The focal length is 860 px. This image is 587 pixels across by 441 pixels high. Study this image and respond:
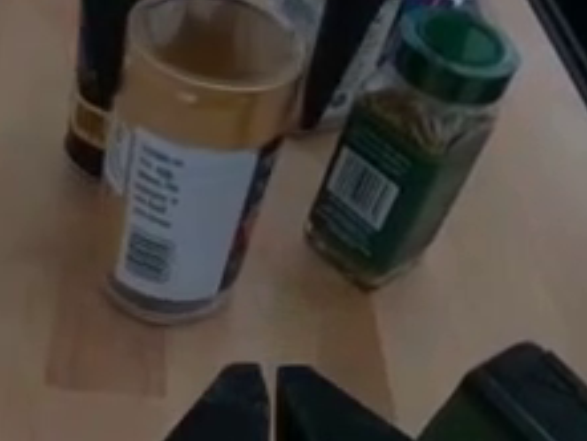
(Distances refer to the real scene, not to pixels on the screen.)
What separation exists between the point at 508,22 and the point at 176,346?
0.36 metres

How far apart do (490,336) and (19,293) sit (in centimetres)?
19.2

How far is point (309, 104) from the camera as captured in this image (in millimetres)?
285

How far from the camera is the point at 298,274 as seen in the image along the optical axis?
0.36 m

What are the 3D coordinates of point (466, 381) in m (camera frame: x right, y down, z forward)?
(0.046, 0.044, 0.239)

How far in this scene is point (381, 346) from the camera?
347 millimetres

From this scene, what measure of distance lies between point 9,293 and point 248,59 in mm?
130

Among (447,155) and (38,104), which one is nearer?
(447,155)

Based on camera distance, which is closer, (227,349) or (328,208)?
(227,349)

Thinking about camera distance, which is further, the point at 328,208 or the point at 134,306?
the point at 328,208

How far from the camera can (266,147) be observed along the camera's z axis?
0.28 metres

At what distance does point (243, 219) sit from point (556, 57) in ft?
1.11

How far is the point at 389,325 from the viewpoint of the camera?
0.35m

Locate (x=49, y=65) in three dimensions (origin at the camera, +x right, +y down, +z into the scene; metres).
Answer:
(-0.123, -0.078, 0.425)

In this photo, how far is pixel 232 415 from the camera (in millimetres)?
87

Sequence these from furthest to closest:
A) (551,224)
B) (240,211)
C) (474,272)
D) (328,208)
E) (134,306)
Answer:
(551,224) > (474,272) > (328,208) > (134,306) > (240,211)

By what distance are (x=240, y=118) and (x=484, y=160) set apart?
0.23m

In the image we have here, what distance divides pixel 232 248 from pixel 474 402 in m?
0.10

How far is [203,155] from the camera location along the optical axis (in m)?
0.27

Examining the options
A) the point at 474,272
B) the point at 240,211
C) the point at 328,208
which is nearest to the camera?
the point at 240,211

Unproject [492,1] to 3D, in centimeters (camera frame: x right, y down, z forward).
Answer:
(13.1, -14.6, 60.1)

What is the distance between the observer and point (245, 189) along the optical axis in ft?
0.94

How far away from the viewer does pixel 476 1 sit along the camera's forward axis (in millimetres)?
588
